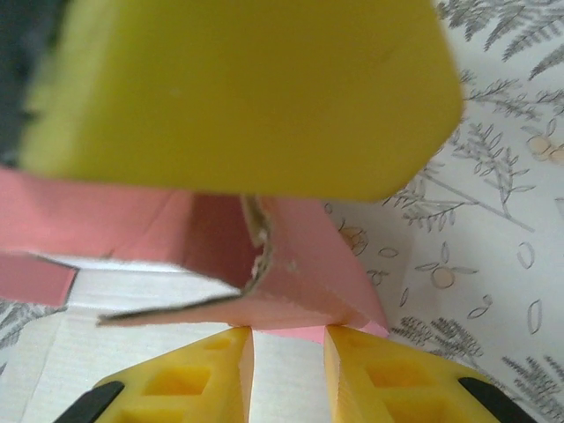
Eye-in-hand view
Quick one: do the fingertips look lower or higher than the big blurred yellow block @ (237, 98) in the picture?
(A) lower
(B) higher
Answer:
A
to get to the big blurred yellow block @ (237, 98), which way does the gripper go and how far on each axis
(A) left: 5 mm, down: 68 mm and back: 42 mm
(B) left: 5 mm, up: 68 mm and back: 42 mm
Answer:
B
